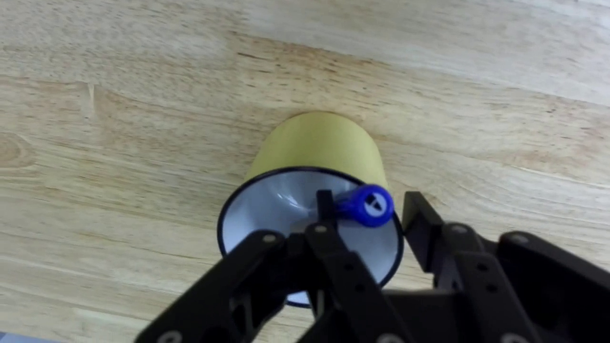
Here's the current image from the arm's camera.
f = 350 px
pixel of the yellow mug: (320, 143)
